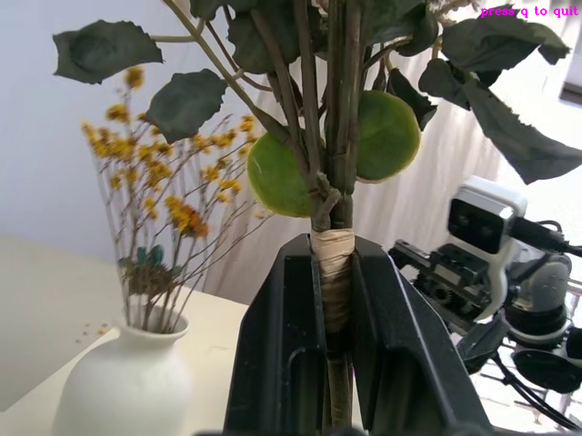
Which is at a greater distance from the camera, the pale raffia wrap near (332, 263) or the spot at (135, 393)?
spot at (135, 393)
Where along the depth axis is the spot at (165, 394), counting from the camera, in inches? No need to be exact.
9
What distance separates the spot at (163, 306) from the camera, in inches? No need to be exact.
10
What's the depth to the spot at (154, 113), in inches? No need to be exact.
4
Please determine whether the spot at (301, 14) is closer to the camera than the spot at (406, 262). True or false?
true
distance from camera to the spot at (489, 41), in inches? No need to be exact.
4
